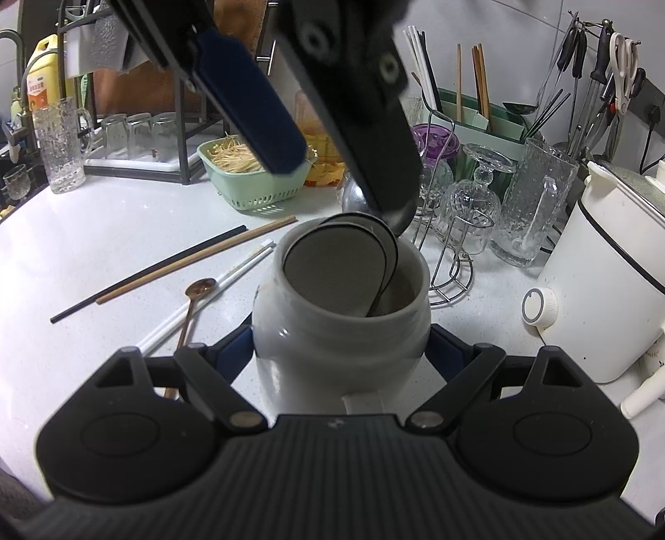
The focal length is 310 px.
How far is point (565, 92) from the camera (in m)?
0.33
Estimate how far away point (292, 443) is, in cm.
4.8
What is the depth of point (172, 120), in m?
0.40
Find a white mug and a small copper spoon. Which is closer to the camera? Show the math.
White mug: pixel (341, 332), depth ≈ 9.6 cm
Small copper spoon: pixel (200, 291), depth ≈ 25.6 cm
Compare the depths: 9.6 < 25.6
Closer: white mug
